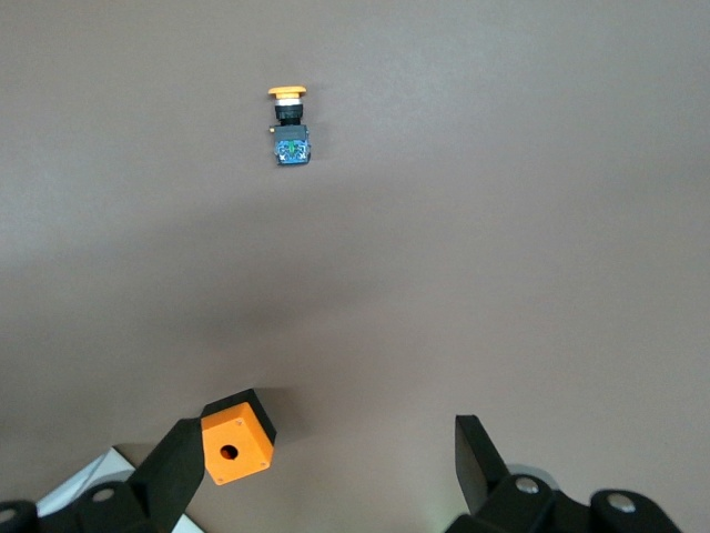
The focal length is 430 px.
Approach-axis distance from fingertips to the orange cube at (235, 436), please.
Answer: 32.2 cm
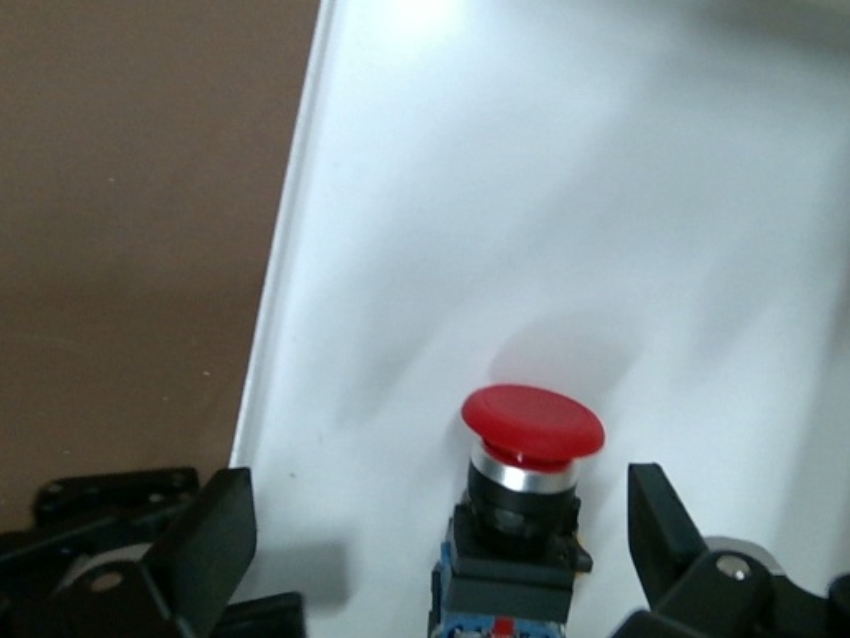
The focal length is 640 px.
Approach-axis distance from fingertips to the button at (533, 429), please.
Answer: 6.5 cm
